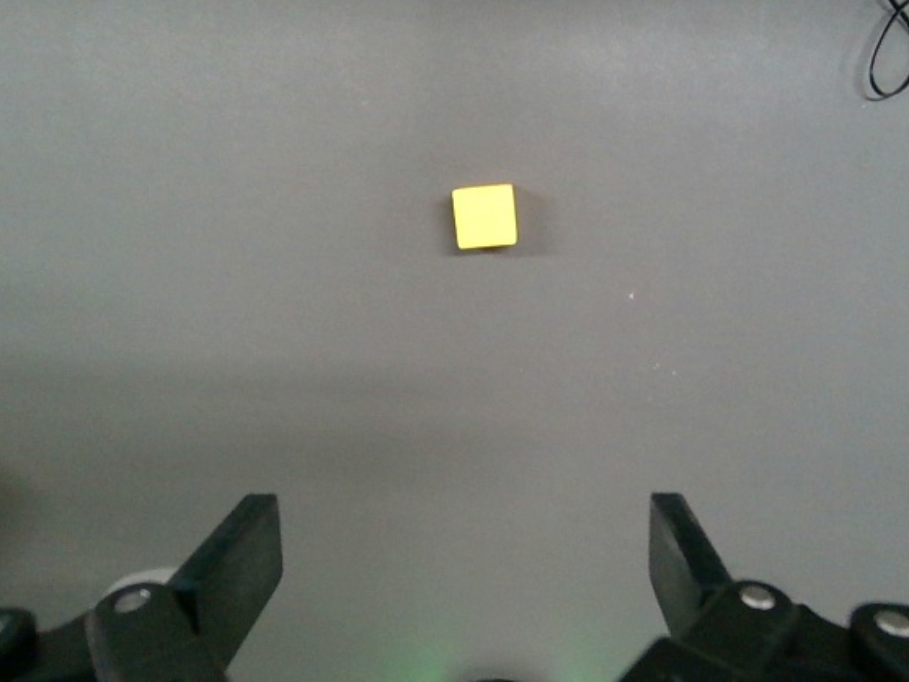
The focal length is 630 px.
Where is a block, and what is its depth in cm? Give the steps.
Position in the image: (485, 217)
Opposite edges: (482, 186), (488, 248)
Apparent size = √((488 − 482)² + (248 − 186)²) = 62 px
Actual size ≈ 5.2 cm
Distance = focal length × actual size ÷ apparent size = 630 × 5.2 ÷ 62 = 52.8 cm
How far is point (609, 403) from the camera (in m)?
0.61
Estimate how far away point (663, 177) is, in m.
0.57
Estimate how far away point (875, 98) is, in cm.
54.5
